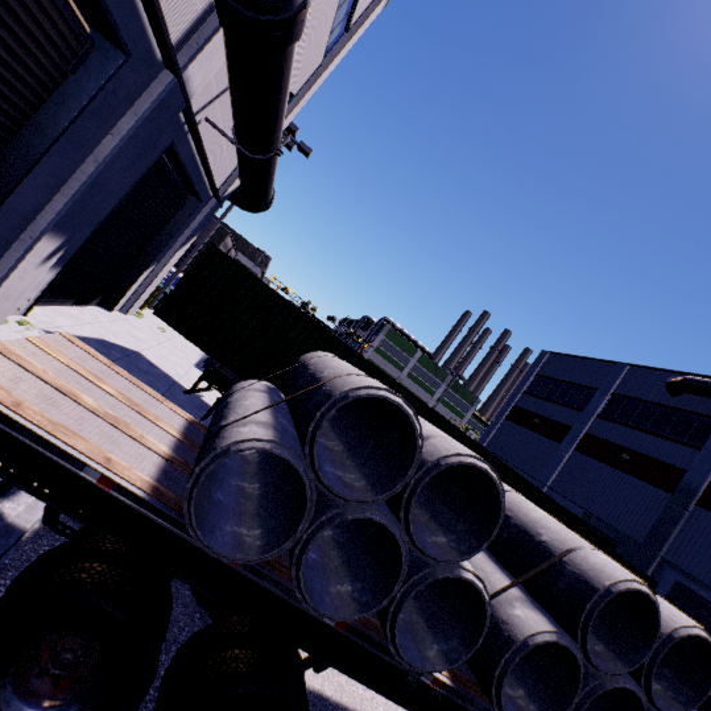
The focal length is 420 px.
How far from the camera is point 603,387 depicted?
96.3ft

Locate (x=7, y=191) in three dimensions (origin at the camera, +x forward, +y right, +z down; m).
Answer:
(5.19, -4.37, -2.05)

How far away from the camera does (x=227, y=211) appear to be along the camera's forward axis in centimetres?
1817

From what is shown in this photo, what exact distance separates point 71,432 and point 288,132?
1820 centimetres

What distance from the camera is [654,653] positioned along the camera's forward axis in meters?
3.89

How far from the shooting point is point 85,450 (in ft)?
9.17

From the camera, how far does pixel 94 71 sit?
525cm

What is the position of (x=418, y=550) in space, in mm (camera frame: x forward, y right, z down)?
(3230, 472, 1455)

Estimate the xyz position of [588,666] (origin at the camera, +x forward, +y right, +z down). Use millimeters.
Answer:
(3753, 2001, 2663)

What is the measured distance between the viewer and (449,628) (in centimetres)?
367

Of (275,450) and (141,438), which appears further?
(141,438)

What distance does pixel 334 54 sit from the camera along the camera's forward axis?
14.4 meters

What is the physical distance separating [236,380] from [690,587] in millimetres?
21931

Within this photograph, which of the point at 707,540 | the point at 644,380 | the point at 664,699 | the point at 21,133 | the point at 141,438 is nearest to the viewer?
the point at 141,438

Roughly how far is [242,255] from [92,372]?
70.8 metres

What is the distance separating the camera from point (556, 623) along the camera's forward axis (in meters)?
3.79

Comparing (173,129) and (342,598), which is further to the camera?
(173,129)

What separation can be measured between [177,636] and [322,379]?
120 inches

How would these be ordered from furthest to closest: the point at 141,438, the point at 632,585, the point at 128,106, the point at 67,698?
1. the point at 128,106
2. the point at 632,585
3. the point at 141,438
4. the point at 67,698

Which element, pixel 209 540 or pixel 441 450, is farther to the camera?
pixel 441 450

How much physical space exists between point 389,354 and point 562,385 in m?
46.7

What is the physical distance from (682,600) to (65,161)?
87.6 feet

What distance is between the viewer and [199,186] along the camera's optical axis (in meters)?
12.0
